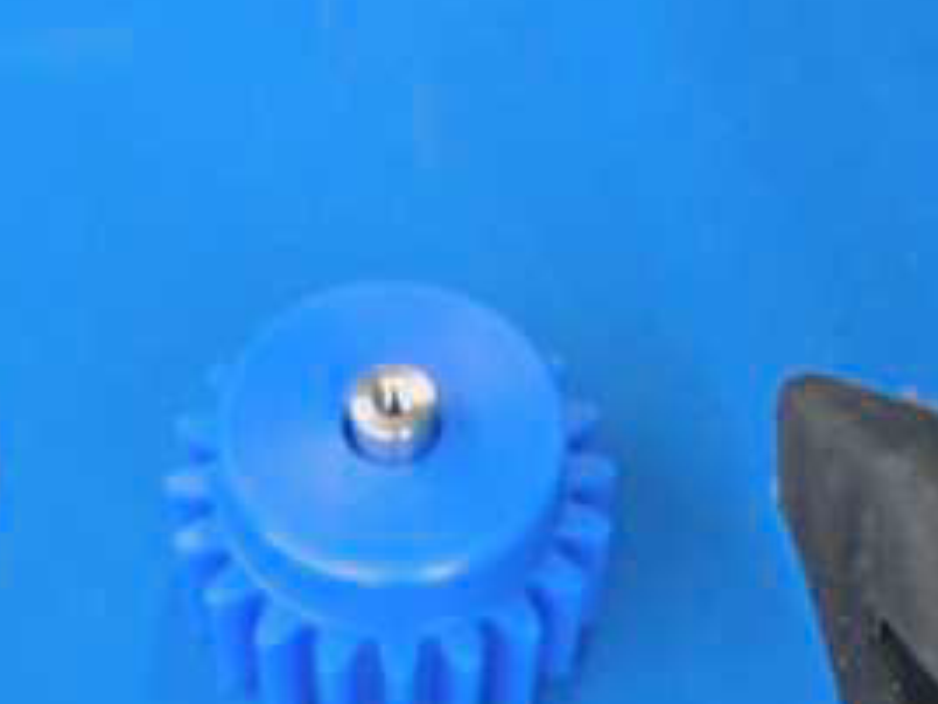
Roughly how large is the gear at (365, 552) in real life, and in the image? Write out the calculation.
Physical size ~ 6.6 cm
Opposite edges: (230, 688), (550, 368)
Size in pixels = sqrt((550 - 230)**2 + (688 - 368)**2) = 453 px
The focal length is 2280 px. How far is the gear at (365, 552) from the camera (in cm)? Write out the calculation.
Depth = focal length * physical size / size in pixels = 2280 * 6.6 / 453 = 33.2 cm
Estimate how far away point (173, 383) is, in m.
0.367
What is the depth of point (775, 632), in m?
0.343
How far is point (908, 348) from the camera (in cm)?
37.1
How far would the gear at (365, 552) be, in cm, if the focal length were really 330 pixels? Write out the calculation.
Depth = focal length * physical size / size in pixels = 330 * 6.6 / 453 = 4.8 cm
